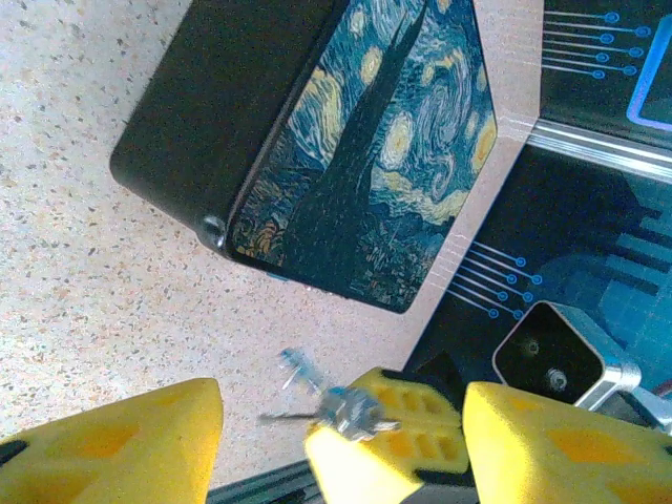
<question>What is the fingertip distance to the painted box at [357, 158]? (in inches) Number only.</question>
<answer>5.1</answer>
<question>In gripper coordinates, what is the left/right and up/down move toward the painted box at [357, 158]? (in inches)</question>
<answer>right 0.3, up 0.9</answer>
